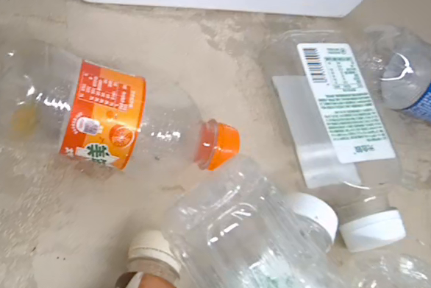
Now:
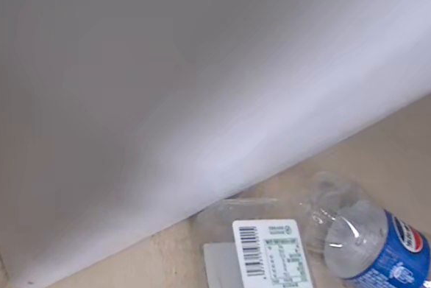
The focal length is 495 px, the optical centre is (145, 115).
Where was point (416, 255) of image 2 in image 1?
out of view
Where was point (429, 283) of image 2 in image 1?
out of view
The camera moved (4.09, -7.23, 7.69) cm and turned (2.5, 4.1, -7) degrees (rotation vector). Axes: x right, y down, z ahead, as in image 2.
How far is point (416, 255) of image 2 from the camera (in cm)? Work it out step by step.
Same point in image 1: out of view, so can't triangulate
Depth by eye: about 33.7 cm
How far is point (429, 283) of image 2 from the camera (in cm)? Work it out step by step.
Same point in image 1: out of view, so can't triangulate
Depth by eye: about 34.5 cm
